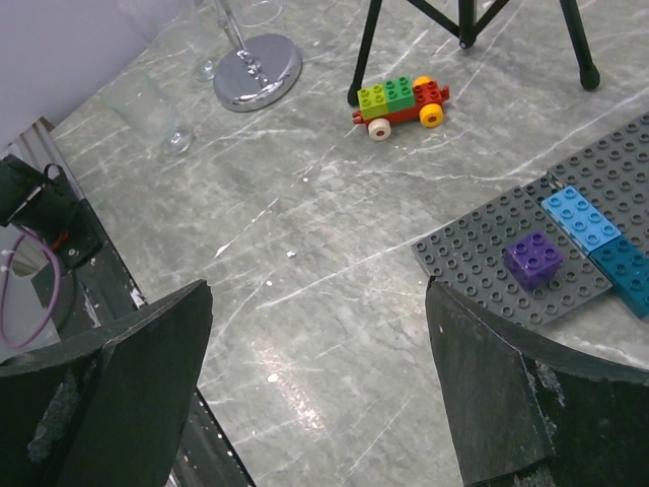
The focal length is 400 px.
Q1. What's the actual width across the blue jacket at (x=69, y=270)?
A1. I can't answer that: there isn't a blue jacket in the photo.

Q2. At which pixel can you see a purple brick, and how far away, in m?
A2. (x=534, y=259), 0.329 metres

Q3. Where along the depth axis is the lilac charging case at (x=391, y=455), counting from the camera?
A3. This image doesn't seem to have a lilac charging case in it.

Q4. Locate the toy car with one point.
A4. (x=401, y=101)

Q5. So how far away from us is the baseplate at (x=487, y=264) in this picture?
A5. The z-distance from the camera to the baseplate at (x=487, y=264) is 0.379 metres.

